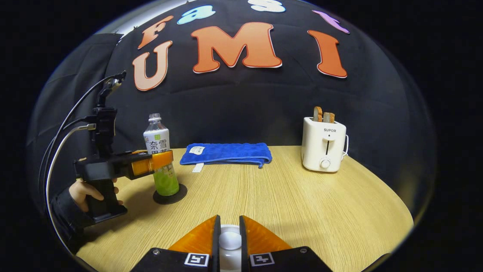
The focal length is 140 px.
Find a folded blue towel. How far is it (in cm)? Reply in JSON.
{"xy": [227, 153], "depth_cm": 52.2}
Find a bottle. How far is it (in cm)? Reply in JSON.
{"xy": [157, 139], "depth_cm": 24.2}
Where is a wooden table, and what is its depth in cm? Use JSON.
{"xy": [296, 200], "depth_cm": 26.2}
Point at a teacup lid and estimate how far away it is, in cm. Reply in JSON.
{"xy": [230, 241], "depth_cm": 10.5}
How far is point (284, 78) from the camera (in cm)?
44.5
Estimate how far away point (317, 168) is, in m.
0.351
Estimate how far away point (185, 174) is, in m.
0.430
